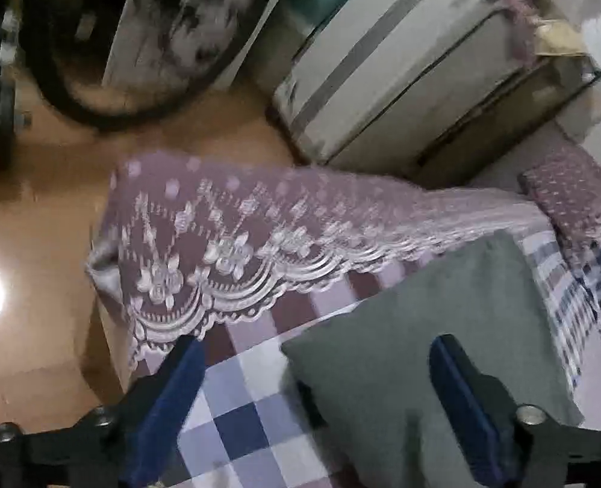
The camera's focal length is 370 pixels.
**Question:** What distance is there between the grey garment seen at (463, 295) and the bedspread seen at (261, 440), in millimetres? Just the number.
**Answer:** 155

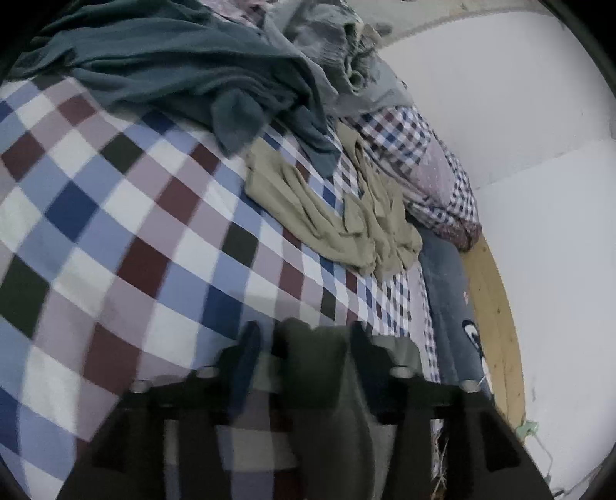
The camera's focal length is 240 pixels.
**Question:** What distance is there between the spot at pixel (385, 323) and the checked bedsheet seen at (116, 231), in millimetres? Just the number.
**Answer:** 355

